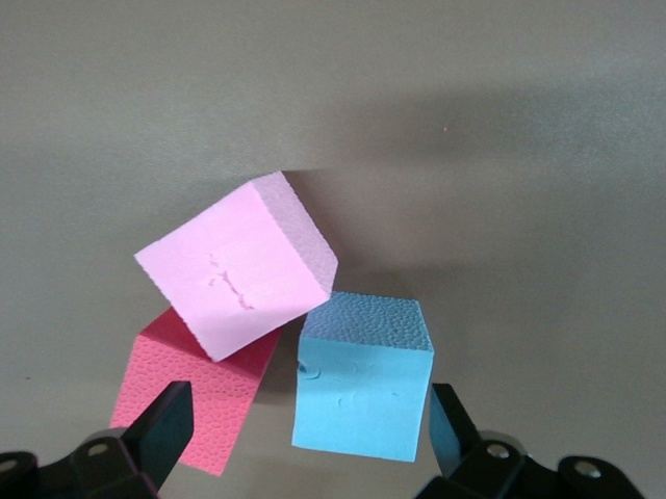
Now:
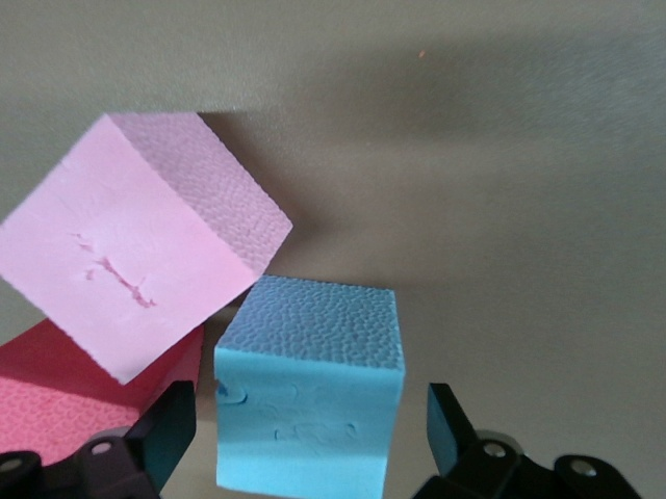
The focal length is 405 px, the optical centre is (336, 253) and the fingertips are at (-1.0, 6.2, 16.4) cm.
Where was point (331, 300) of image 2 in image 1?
[373, 307]
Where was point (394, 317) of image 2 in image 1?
[421, 318]
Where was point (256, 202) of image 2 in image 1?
[318, 242]
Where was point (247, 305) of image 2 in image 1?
[311, 311]
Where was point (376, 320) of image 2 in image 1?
[408, 320]
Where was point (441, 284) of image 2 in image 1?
[455, 295]
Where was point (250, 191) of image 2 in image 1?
[315, 234]
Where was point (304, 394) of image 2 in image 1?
[362, 370]
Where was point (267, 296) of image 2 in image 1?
[326, 304]
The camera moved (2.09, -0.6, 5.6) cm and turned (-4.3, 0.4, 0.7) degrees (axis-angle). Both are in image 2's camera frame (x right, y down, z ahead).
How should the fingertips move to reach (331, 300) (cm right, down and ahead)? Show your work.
In image 1: (373, 307)
Lens distortion: small
With the camera's turn undone = (373, 307) rotated by (4.3, -0.4, -0.7) degrees = (370, 276)
Parallax in x = 370 - 331 = 39 px
Pixels from centre = 370 - 336 = 34 px
Depth = (focal length * move right - pixels from centre * move ahead) / parallax = (405 * 2.09 - 34 * 5.6) / 39 = (846.45 - 190.4) / 39 = 656.05 / 39 = 16.8 cm
Right of the camera = (x - centre x) * depth / focal length = (331 - 336) * 16.8 / 405 = -0.2 cm
Down from the camera = (y - centre y) * depth / focal length = (300 - 253) * 16.8 / 405 = 1.9 cm
From the fingertips = (right, down, depth) - fingertips = (-0.2, 1.9, 16.8) - (-1.0, 6.2, 16.4) = (0.8, -4.3, 0.4) cm
Between the fingers? no
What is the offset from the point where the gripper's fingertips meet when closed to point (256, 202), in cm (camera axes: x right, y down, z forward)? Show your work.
In image 1: (318, 242)
Lens distortion: small
With the camera's turn undone = (318, 242) rotated by (4.3, -0.4, -0.7) degrees = (315, 212)
Parallax in x = 315 - 256 = 59 px
Pixels from centre = 315 - 336 = -21 px
Depth = (focal length * move right - pixels from centre * move ahead) / parallax = (405 * 2.09 - (-21) * 5.6) / 59 = (846.45 - (-117.6)) / 59 = 964.05 / 59 = 16.3 cm
Right of the camera = (x - centre x) * depth / focal length = (256 - 336) * 16.3 / 405 = -3.2 cm
Down from the camera = (y - centre y) * depth / focal length = (202 - 253) * 16.3 / 405 = -2.1 cm
From the fingertips = (right, down, depth) - fingertips = (-3.2, -2.1, 16.3) - (-1.0, 6.2, 16.4) = (-2.2, -8.3, -0.1) cm
Between the fingers? no
